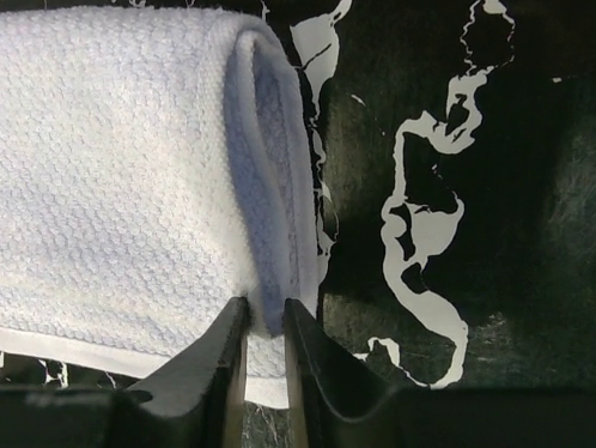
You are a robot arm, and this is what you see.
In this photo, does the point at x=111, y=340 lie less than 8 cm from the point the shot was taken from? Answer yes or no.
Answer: no
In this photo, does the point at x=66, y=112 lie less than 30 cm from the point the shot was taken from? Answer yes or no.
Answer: yes
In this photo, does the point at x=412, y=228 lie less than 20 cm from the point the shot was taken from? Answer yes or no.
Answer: yes
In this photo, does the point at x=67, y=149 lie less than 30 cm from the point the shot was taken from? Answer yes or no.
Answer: yes
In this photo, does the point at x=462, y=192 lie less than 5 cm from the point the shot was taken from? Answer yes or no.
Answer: no
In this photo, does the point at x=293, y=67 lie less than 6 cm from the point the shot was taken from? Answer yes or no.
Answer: no
